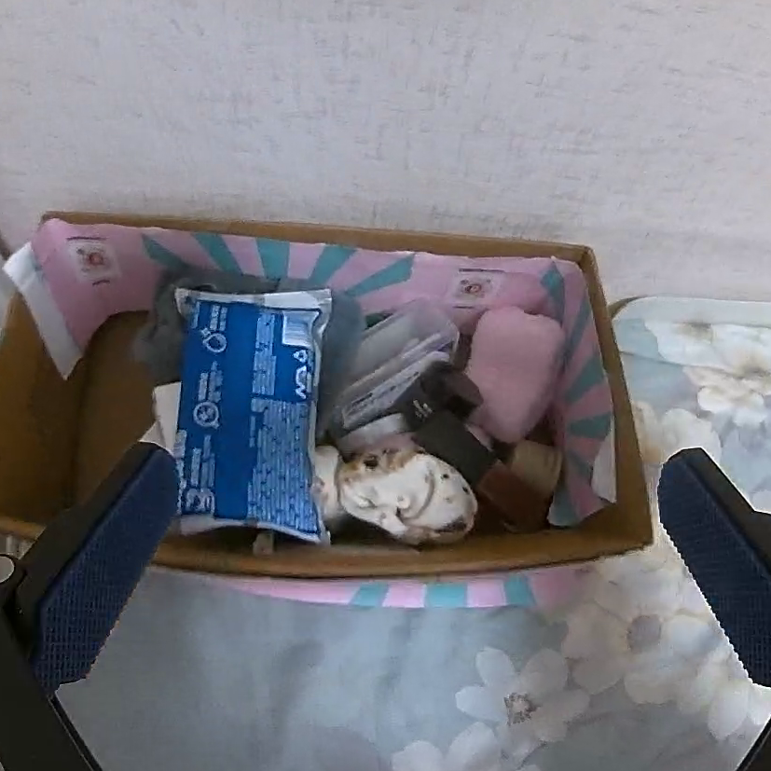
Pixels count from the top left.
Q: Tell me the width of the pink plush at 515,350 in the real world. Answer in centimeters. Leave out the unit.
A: 5.4
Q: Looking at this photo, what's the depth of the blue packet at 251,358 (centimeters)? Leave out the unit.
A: 25.0
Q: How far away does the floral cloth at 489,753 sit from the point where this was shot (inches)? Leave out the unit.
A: 10.6
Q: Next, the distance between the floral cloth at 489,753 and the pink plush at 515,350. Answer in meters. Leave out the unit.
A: 0.246
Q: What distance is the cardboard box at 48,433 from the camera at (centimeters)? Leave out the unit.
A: 27.2
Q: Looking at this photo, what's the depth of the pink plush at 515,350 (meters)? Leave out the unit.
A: 0.330
